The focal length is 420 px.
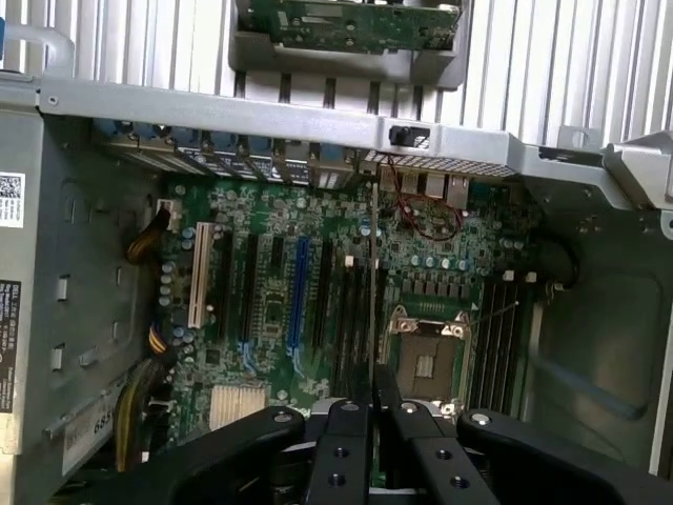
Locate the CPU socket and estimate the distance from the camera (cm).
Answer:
(425, 357), 36.0 cm

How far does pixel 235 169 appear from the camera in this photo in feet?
0.963

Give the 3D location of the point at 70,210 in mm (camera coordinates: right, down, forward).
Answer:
(-144, -25, 223)

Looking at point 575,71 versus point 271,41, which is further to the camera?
point 575,71

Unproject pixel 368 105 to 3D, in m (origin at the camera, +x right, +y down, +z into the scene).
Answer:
(0.029, -0.135, 0.368)

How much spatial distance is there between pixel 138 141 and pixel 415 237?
223 mm

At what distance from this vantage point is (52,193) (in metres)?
0.205

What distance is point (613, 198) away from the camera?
0.226 meters

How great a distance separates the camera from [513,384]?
0.367 metres

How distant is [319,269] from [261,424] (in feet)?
0.837

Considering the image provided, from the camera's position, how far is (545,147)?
0.728 feet

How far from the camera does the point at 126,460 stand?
0.279 m

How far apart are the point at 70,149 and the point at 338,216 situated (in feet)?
0.646

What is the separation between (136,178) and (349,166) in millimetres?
164

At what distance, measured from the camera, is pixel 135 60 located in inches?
13.86

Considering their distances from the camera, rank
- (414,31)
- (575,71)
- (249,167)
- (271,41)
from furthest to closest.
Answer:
(575,71)
(271,41)
(414,31)
(249,167)

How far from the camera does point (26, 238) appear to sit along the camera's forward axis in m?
0.196

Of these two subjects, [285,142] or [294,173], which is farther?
[294,173]
